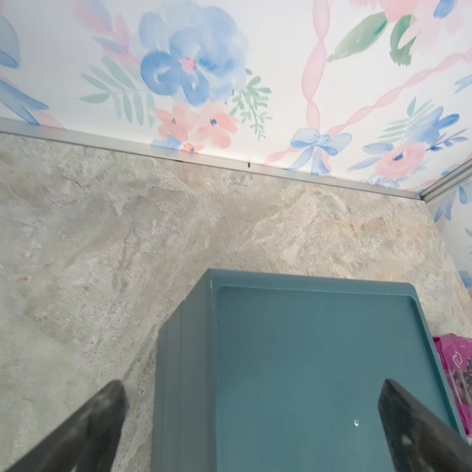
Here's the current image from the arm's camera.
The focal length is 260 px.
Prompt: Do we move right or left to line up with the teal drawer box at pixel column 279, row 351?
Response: right

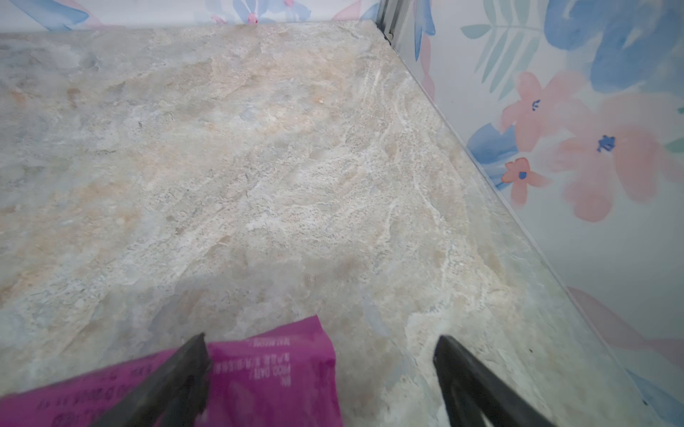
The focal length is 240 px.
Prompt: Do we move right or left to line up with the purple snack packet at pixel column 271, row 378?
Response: left

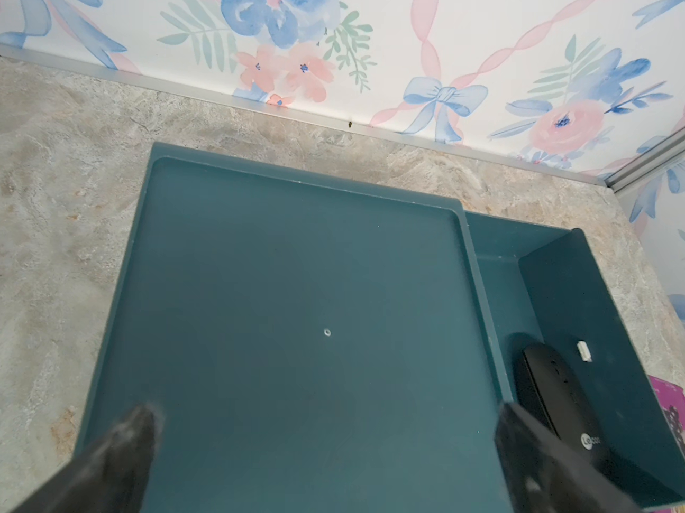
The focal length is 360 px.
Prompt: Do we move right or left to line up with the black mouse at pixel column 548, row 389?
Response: right

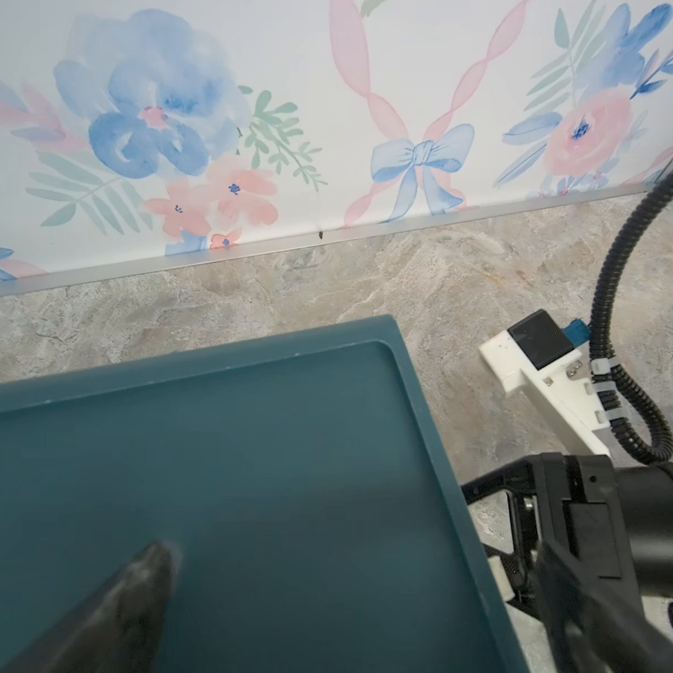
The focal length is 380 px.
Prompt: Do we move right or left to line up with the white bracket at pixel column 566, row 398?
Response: right

